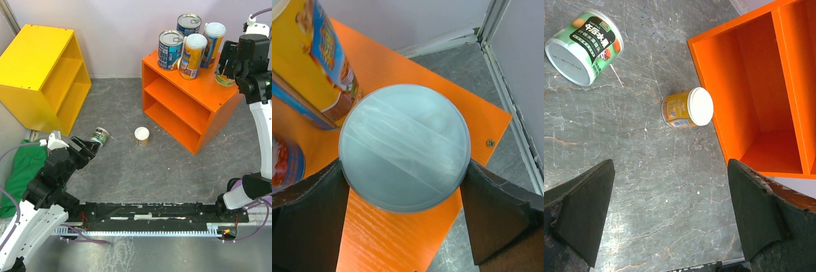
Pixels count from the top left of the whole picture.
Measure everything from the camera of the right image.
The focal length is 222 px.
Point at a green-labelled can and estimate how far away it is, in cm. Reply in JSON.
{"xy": [585, 48], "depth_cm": 24.2}
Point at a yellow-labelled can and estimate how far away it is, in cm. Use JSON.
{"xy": [687, 107], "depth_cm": 36.7}
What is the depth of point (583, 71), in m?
0.26
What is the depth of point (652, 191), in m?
0.39
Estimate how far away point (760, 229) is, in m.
0.09
